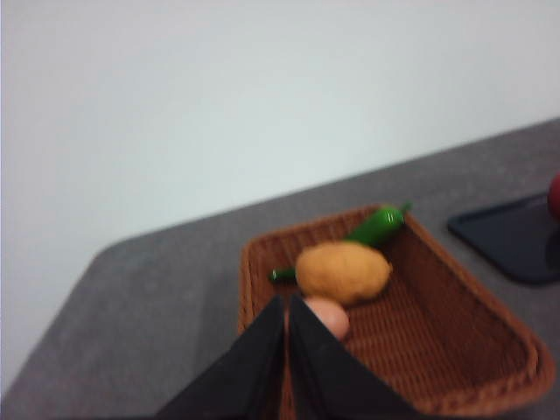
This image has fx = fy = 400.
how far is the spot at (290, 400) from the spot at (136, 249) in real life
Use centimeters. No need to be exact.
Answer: 48 cm
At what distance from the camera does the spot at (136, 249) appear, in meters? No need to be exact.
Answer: 0.70 m
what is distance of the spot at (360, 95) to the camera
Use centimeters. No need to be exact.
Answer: 73 cm
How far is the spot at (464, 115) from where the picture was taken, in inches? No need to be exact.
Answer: 31 in
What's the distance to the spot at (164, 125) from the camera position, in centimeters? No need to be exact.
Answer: 69 cm
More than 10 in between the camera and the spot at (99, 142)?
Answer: yep
